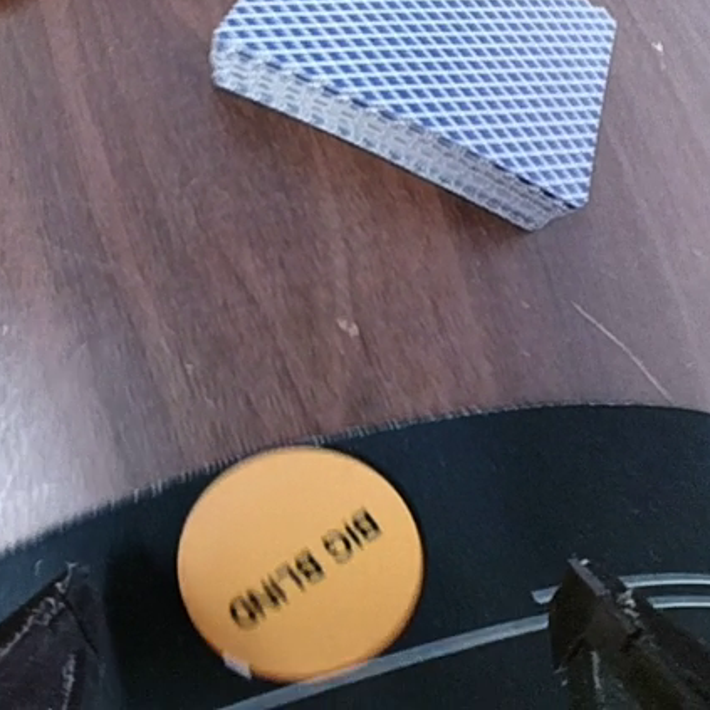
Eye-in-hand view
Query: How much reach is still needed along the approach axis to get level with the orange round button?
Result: ~0.5 inches
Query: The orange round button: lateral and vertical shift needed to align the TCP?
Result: left by 0.2 inches and up by 0.1 inches
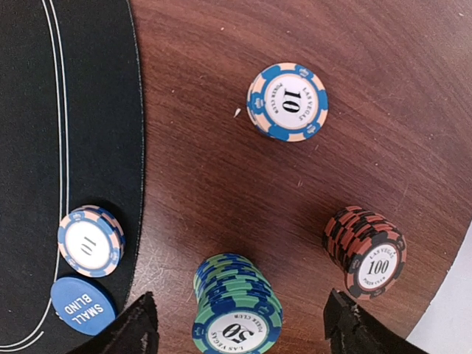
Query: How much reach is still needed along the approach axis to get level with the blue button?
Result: ~0.7 inches
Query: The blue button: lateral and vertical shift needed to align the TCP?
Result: left by 4.0 inches and down by 1.6 inches
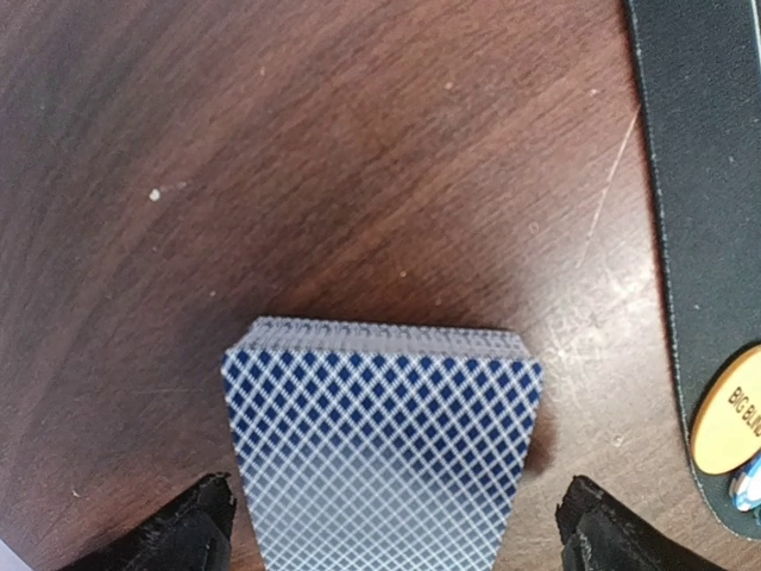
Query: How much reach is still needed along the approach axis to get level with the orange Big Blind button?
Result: ~0.2 inches
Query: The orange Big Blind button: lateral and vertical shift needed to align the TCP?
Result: right by 4.2 inches and up by 0.5 inches
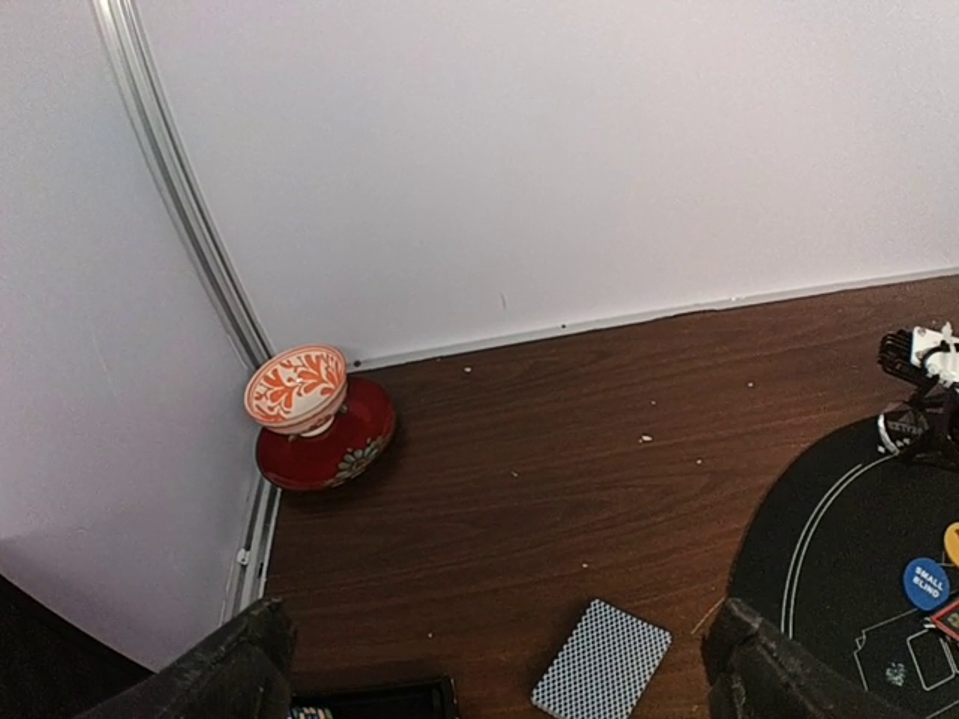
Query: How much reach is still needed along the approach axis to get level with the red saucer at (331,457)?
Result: ~13.8 inches
